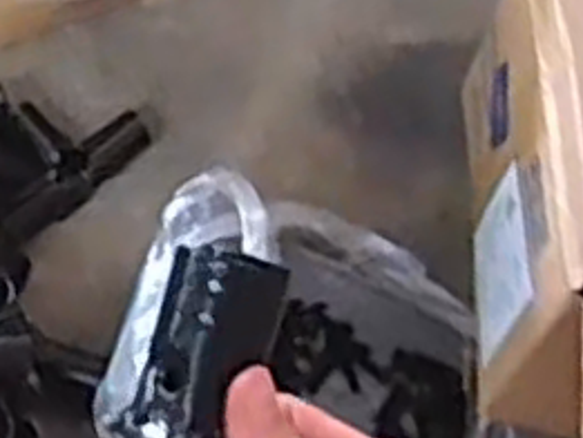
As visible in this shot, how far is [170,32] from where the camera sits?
1.05m

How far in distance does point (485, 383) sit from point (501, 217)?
0.328 ft

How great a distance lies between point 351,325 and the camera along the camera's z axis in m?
0.92

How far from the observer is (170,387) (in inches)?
15.87

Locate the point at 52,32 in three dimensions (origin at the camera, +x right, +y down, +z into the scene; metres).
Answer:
(-0.189, -0.147, 1.031)

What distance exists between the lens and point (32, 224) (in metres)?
0.93

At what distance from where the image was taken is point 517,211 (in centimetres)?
80.5

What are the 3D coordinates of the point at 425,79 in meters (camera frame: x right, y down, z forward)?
(0.102, -0.108, 1.037)

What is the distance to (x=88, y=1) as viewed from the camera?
1.01 meters

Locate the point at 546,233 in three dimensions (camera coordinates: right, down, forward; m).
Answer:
(0.138, 0.007, 0.754)

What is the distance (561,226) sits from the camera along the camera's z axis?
0.74 m

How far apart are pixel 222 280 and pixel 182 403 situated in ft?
0.13

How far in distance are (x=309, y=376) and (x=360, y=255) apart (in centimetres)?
9.1

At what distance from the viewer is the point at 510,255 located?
0.81 m

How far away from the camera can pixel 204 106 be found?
101.6 cm
